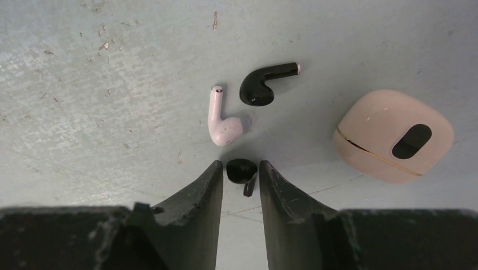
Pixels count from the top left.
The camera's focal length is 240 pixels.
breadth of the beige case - 5 centimeters
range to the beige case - 11 centimeters
